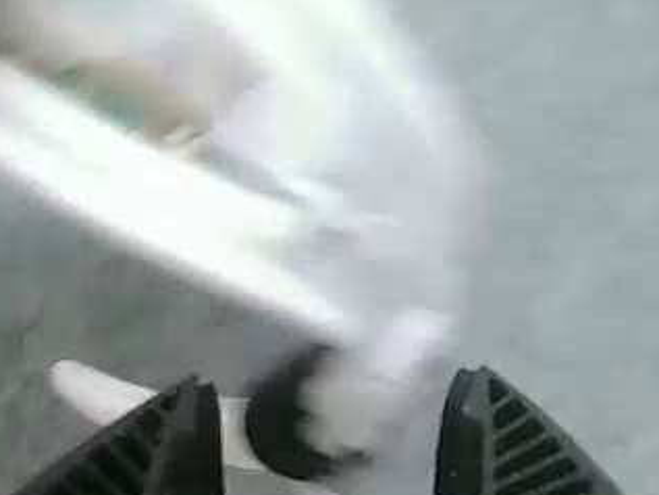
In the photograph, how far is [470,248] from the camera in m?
0.347

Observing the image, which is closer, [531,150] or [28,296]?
[28,296]

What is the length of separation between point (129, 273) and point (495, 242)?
0.139 meters

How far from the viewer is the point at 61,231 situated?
0.282 metres

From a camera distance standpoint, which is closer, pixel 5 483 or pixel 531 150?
pixel 5 483

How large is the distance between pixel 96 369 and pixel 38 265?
1.39 inches

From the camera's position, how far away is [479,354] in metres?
0.337

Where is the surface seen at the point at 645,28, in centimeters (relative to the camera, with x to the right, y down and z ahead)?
(13.3, -9.2, 40.9)

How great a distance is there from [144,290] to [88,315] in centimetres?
1.9

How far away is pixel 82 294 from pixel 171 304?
2.8 centimetres

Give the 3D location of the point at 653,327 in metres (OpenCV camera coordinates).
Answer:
(0.127, 0.032, 0.375)

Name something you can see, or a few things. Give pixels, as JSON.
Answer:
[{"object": "pouch", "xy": [188, 148]}]

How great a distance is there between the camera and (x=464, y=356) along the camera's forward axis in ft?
1.097

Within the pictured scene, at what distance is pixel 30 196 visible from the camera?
0.920ft

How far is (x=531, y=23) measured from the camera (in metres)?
0.383

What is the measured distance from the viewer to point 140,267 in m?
0.290

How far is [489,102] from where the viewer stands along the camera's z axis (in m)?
0.366
